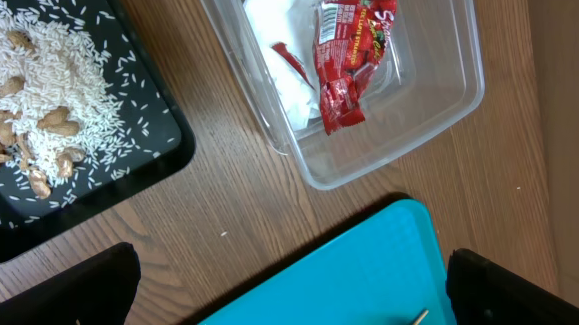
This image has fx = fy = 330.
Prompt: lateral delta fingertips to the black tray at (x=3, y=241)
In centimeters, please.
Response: Estimate: 24.1cm left.

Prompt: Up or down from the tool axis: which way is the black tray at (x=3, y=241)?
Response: Go down.

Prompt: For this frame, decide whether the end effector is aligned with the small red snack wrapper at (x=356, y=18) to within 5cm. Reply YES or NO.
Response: NO

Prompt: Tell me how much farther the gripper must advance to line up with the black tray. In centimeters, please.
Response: Estimated 13.3cm.

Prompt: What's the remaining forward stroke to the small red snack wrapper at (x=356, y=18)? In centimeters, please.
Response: The small red snack wrapper at (x=356, y=18): 21.6cm.

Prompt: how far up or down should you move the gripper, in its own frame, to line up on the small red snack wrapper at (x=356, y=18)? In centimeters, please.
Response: Move the gripper 4.9cm up.

